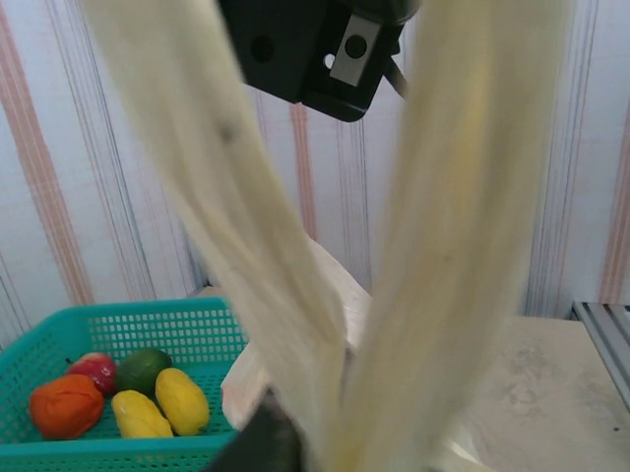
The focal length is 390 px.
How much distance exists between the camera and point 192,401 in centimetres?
45.1

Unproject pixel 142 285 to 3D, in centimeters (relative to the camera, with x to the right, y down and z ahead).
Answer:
(-32.1, 9.9, 72.7)

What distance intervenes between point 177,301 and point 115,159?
11.28 inches

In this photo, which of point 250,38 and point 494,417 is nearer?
point 250,38

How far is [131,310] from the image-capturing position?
0.570 m

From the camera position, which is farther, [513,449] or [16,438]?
[16,438]

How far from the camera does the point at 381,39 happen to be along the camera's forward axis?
10.3cm

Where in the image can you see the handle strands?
(247, 226)

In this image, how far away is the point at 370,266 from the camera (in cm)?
76.4

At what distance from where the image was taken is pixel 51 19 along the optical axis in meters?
0.552

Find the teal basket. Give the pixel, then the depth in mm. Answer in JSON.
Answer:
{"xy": [118, 329], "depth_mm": 577}

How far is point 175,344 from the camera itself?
575 mm

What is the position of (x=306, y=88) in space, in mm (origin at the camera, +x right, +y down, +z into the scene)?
(-1, -42, 109)

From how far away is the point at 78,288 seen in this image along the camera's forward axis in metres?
0.603

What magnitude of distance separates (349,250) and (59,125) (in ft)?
1.749

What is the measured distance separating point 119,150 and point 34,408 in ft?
1.365

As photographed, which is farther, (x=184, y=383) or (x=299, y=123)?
(x=299, y=123)

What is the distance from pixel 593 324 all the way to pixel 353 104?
2.177ft

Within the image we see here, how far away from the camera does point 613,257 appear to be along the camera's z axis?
611mm
